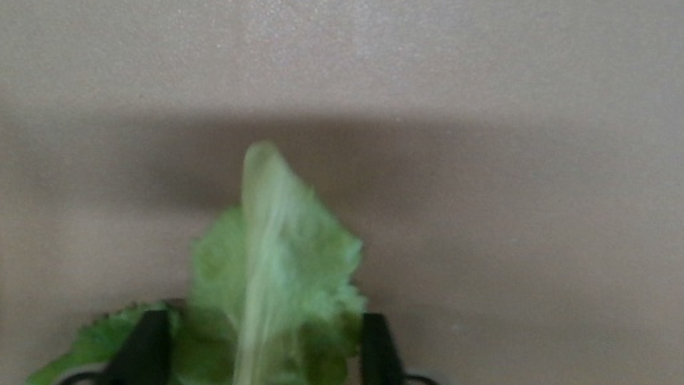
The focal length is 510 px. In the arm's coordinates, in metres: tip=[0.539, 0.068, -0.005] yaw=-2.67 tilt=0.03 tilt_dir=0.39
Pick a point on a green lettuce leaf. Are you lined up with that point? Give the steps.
Green lettuce leaf: at (267, 332)
Where the gripper would land: (268, 339)
Offset right in the picture ~ 0.003 m
Offset up in the picture ~ 0.015 m
Picture right, in the arm's axes = (cos(yaw), sin(yaw)) = (cos(-2.67), sin(-2.67)) = (-0.891, -0.454)
Picture up, in the arm's axes = (-sin(yaw), cos(yaw)) = (0.454, -0.891)
Move = offset right * picture right + offset up * picture up = 0.003 * (-0.891, -0.454) + 0.015 * (0.454, -0.891) = (0.004, -0.015) m
Goal = tip + move = (0.539, 0.068) + (0.004, -0.015) = (0.543, 0.053) m
Length of the move = sqrt(0.004**2 + (-0.015)**2) = 0.016 m
Lined up (within 0.02 m)? 0.016 < 0.02, so yes
